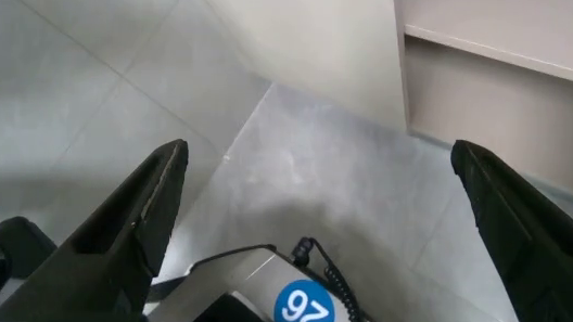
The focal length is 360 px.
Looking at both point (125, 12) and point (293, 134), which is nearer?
point (125, 12)

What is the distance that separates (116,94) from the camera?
0.67 metres

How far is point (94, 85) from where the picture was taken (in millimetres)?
625

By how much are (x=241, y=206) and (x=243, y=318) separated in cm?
37.1

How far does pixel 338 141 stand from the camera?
0.89 meters

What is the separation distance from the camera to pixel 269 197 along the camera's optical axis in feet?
2.94

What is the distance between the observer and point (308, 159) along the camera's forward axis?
2.938 ft

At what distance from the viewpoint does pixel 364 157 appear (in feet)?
2.79

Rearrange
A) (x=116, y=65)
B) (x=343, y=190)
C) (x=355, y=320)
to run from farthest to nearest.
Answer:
(x=343, y=190) → (x=116, y=65) → (x=355, y=320)

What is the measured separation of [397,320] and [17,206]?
0.74 metres

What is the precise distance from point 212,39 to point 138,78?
186 millimetres

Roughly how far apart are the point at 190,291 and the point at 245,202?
31.8cm

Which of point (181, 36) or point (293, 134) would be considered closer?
point (181, 36)

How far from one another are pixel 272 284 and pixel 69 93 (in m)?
0.47

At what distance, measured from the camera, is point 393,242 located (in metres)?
0.77

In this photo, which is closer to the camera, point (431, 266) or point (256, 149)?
point (431, 266)

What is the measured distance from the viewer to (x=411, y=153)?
2.677 feet

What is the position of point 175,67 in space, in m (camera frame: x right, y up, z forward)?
(-0.232, 0.195, 0.739)

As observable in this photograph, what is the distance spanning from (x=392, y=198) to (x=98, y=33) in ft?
2.17

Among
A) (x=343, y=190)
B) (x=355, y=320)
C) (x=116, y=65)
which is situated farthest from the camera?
(x=343, y=190)

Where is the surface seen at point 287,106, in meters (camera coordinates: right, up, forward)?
(0.000, 0.149, 0.971)

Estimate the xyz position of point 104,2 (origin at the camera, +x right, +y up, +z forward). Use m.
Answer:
(-0.298, 0.260, 0.578)

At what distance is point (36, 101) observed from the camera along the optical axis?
0.56 meters
